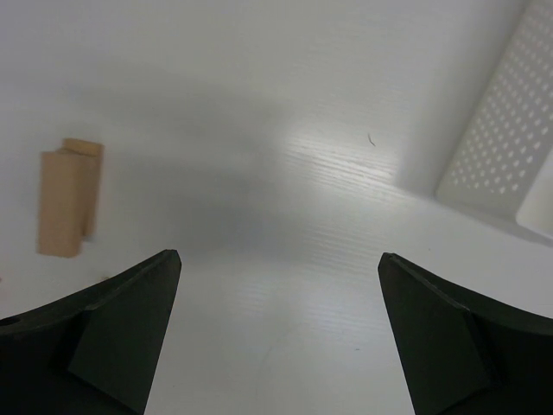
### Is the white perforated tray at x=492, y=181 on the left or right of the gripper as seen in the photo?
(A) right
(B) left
A

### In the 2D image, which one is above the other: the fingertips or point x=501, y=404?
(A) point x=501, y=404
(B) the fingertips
B

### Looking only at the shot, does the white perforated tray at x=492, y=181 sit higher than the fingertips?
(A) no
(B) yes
B

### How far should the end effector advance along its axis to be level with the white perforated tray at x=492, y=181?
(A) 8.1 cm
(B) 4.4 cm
A

